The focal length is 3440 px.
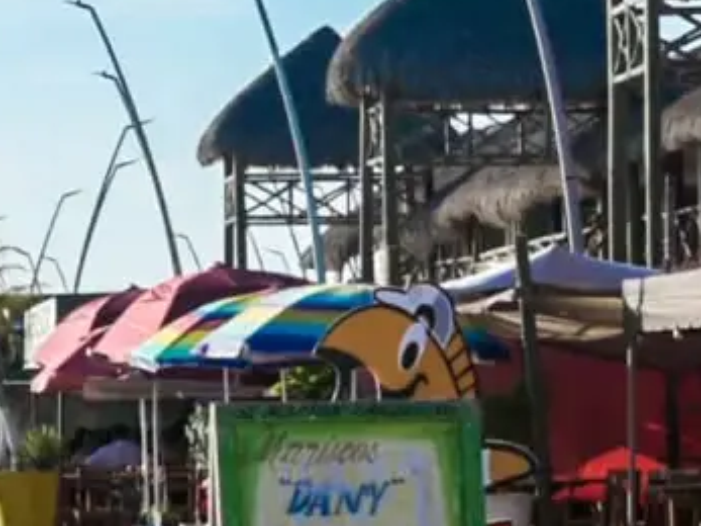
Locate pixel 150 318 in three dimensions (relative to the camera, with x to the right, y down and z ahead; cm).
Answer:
(-153, 42, 2624)

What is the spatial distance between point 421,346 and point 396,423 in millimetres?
8168

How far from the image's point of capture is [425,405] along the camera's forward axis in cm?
1217

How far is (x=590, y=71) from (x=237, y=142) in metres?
12.5

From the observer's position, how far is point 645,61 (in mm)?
37126

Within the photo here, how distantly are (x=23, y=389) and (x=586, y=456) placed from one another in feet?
76.4

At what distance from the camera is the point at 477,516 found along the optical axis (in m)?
12.1

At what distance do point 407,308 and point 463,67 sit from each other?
28631 millimetres

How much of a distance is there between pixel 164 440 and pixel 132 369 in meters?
10.8

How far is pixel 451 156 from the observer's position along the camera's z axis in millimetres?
54787

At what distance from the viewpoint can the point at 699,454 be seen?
88.6ft

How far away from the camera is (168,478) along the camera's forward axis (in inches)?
1322

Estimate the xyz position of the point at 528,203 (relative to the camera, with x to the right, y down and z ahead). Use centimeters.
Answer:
(271, -91, 5260)

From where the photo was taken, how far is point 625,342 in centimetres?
2477

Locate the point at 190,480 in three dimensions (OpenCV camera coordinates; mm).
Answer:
(-1537, 2092, 33074)

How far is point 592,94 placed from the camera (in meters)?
51.7

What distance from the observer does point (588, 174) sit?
50994mm
